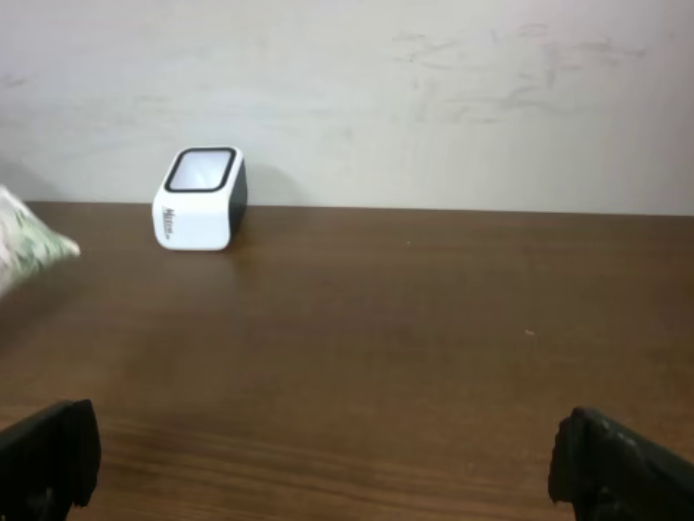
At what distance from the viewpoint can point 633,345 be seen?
384 mm

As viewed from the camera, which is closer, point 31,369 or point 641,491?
point 641,491

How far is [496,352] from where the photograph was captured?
14.87 inches

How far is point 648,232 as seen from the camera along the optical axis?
0.558 m

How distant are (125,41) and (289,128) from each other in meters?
0.231

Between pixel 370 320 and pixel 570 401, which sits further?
pixel 370 320

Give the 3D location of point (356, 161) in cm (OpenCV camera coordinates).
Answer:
(1.1, -12.8, 60.6)

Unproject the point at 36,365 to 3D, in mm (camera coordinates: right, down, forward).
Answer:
(-256, 86, 369)

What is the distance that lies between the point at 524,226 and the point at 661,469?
0.537 m

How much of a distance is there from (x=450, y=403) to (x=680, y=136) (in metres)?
0.439

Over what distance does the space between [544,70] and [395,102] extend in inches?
6.49

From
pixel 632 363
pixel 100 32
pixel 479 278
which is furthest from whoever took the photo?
pixel 100 32

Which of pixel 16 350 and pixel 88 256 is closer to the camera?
pixel 16 350

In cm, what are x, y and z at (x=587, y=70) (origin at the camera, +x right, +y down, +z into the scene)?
(26.0, -20.7, 52.2)

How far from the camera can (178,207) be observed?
1.684 ft

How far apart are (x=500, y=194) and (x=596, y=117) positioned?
0.132m

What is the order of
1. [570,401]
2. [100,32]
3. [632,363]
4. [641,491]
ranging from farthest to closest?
1. [100,32]
2. [632,363]
3. [570,401]
4. [641,491]

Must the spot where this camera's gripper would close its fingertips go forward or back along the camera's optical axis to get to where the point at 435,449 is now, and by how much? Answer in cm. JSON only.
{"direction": "forward", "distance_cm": 20.3}

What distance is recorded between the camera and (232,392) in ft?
1.121

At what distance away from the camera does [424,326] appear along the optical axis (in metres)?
0.407

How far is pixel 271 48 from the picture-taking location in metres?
0.551

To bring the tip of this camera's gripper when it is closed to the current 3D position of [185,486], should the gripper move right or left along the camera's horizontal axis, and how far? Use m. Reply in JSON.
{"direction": "left", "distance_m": 0.090}

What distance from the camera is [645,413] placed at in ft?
1.059

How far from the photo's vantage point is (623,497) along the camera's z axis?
0.257 ft

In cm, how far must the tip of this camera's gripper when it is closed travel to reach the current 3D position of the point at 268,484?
21.0

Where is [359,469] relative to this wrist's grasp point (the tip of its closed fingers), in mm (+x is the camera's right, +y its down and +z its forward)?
(13, 92, 190)

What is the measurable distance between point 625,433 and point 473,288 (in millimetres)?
385
